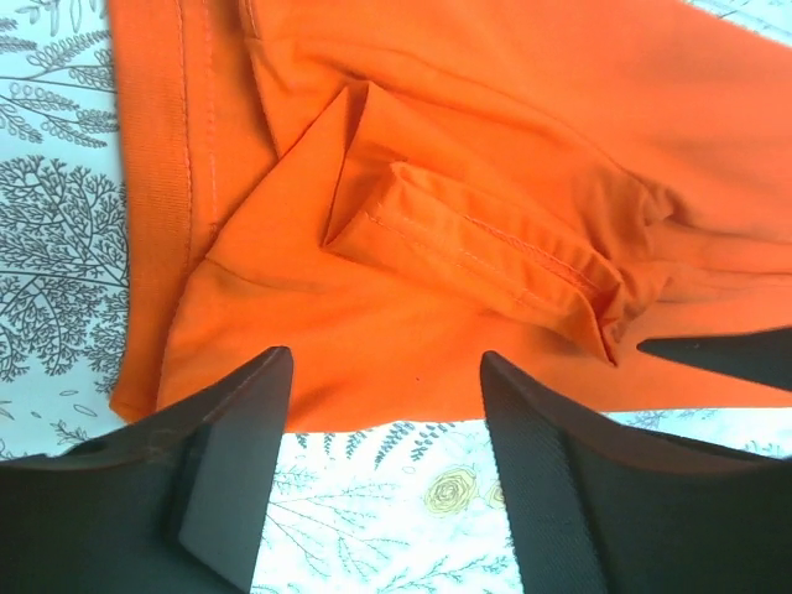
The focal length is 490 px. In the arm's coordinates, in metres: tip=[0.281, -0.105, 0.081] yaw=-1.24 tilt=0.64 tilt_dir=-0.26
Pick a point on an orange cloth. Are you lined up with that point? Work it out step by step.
Orange cloth: at (546, 185)
Where the gripper would land, going straight down: (331, 302)
Error right in the image: about 0.104 m
Error up in the image: about 0.041 m
Image right, in the arm's axes = (cos(yaw), sin(yaw)) = (cos(-1.24), sin(-1.24)) = (0.325, -0.946)
Image up, in the arm's axes = (-sin(yaw), cos(yaw)) = (0.946, 0.325)
Move = error right * image right + error up * image up = 0.104 * (0.325, -0.946) + 0.041 * (0.946, 0.325) = (0.073, -0.085) m
Target = tip + move = (0.281, -0.105) + (0.073, -0.085) = (0.354, -0.190) m
Length of the move = sqrt(0.073^2 + (-0.085)^2) = 0.112 m
Lined up (within 0.02 m)? 0.112 >= 0.02, so no
